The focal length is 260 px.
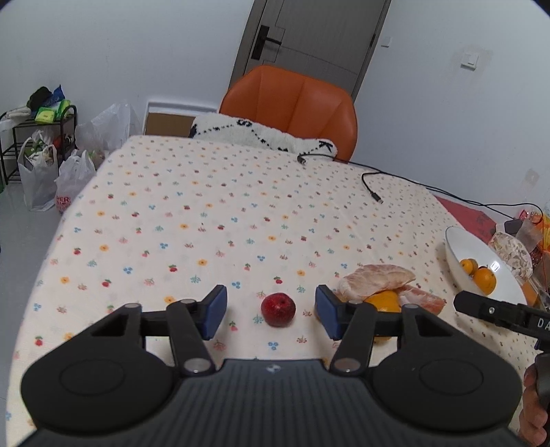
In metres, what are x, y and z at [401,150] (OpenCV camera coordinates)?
(0.707, -0.441, 1.244)

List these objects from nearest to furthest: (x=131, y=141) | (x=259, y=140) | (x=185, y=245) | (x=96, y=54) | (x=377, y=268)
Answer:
(x=185, y=245) → (x=377, y=268) → (x=131, y=141) → (x=259, y=140) → (x=96, y=54)

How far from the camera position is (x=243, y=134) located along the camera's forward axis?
2.432 ft

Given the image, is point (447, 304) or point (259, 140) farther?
point (259, 140)

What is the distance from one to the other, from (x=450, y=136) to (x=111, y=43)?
1.912 metres

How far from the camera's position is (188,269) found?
0.199 m

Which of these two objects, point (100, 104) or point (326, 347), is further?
point (100, 104)

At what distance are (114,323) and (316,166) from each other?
17.38 inches

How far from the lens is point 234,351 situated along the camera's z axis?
155 mm

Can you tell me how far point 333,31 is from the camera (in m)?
1.264

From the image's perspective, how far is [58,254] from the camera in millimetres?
159

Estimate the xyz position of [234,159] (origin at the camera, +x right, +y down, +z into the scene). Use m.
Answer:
(-0.061, -0.113, 0.394)

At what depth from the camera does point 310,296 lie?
21.4 centimetres

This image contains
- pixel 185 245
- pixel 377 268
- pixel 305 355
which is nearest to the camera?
pixel 305 355

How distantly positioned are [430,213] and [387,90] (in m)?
1.231

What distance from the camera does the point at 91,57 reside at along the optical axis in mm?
982

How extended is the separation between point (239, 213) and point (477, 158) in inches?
42.94

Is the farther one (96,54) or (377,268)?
(96,54)

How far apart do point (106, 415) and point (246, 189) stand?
30.5cm

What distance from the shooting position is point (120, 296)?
158 mm

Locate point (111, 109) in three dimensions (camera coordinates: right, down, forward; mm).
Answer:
(-888, -659, 1082)

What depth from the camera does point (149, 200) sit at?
254mm

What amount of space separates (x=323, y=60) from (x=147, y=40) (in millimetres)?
1115
